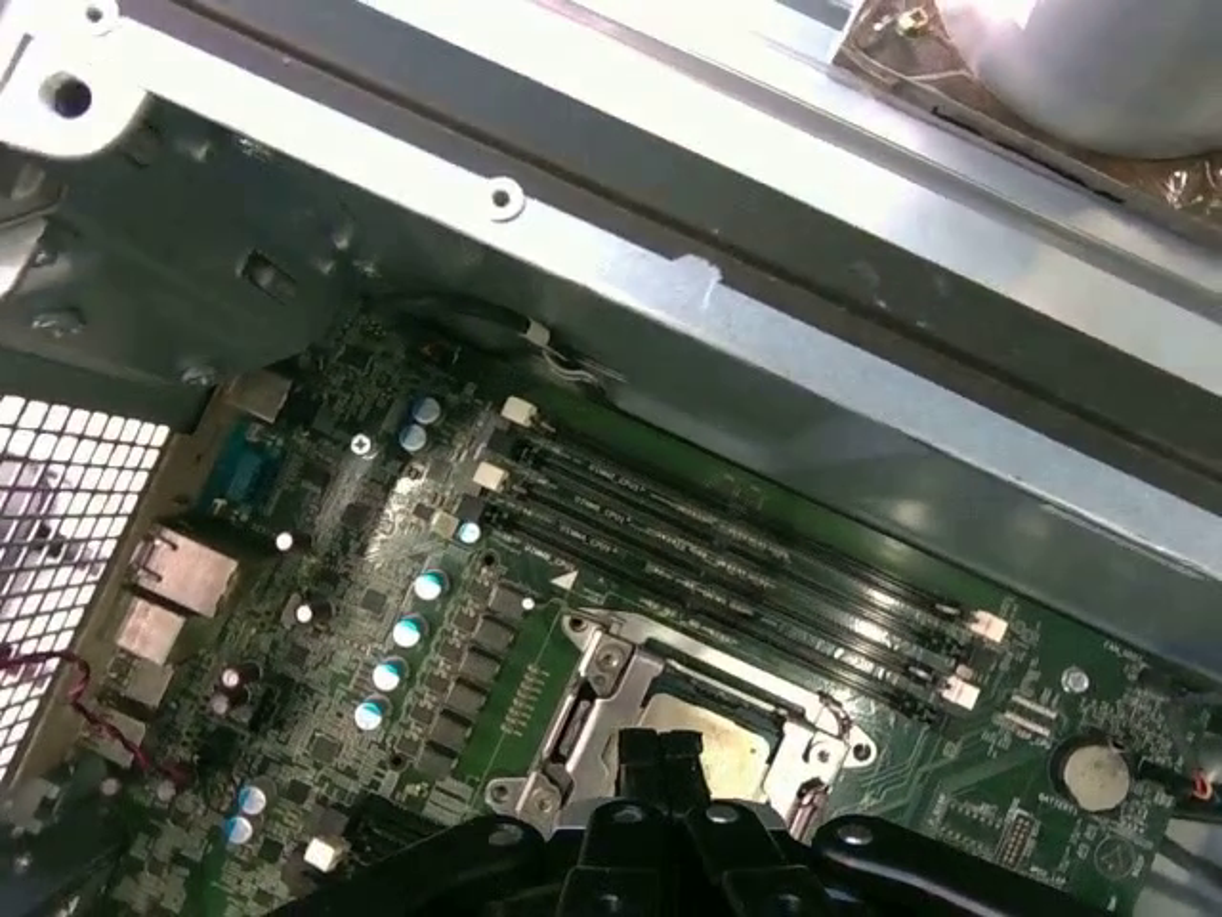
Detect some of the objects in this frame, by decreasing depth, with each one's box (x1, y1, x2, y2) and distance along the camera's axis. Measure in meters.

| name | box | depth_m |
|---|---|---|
| black memory slot | [495, 497, 932, 684] | 0.229 |
| green motherboard | [111, 315, 1201, 917] | 0.229 |
| black memory slot | [529, 443, 968, 671] | 0.229 |
| black memory slot | [523, 472, 957, 684] | 0.228 |
| blue silver capacitor | [411, 395, 443, 426] | 0.223 |
| blue silver capacitor | [397, 422, 428, 455] | 0.222 |
| blue silver capacitor | [412, 567, 447, 602] | 0.220 |
| blue silver capacitor | [391, 617, 426, 650] | 0.219 |
| blue silver capacitor | [372, 657, 407, 693] | 0.218 |
| blue silver capacitor | [353, 697, 390, 732] | 0.217 |
| blue silver capacitor | [237, 781, 269, 818] | 0.216 |
| blue silver capacitor | [221, 816, 254, 846] | 0.215 |
| red wire | [0, 646, 178, 779] | 0.201 |

